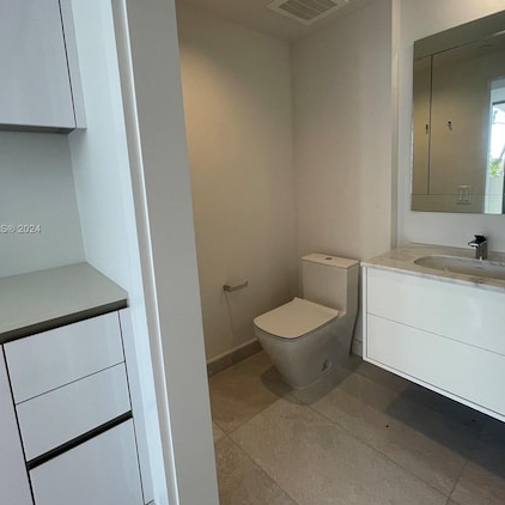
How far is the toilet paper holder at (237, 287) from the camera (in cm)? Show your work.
Opposite edges: (222, 289), (248, 285)
Physical size ≈ 18.1 cm
Size in the image = √((248 − 222)² + (289 − 285)²) = 26 px
Focal length ≈ 320 px
Distance from the camera = focal length × physical size ÷ size in the image = 320 × 18.1 ÷ 26 = 222.8 cm
